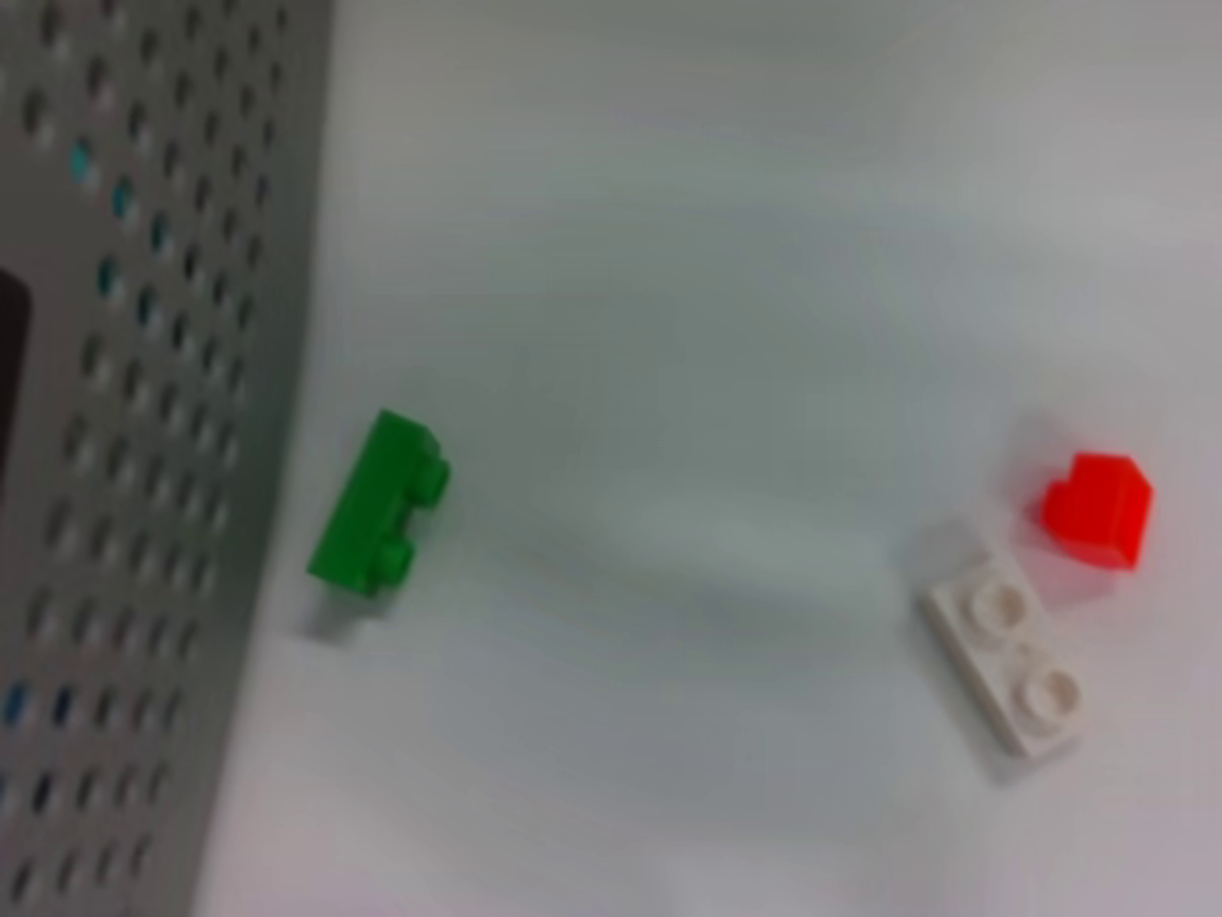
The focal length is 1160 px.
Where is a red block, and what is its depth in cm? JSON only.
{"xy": [1096, 511], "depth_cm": 19.7}
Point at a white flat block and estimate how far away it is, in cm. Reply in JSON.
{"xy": [1009, 656], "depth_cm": 19.7}
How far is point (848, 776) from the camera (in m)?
0.20
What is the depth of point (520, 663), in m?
0.21
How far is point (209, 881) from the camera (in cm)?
20.7
